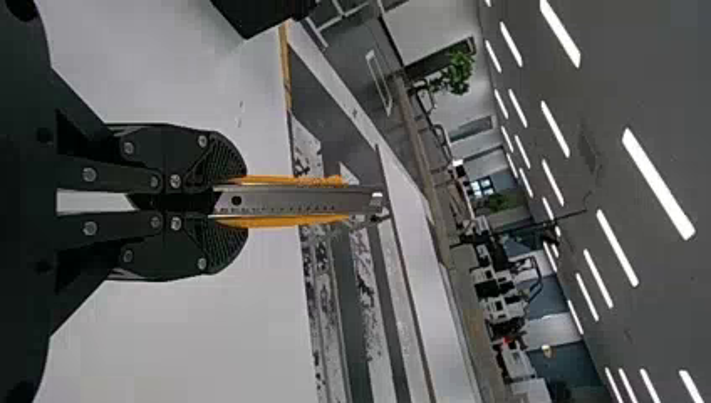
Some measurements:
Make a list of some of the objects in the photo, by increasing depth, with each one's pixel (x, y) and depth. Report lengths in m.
ceiling light: [683, 224]; 3.437 m
ceiling light: [574, 49]; 4.673 m
ceiling light: [601, 217]; 5.954 m
ceiling light: [545, 109]; 6.859 m
ceiling light: [503, 29]; 7.892 m

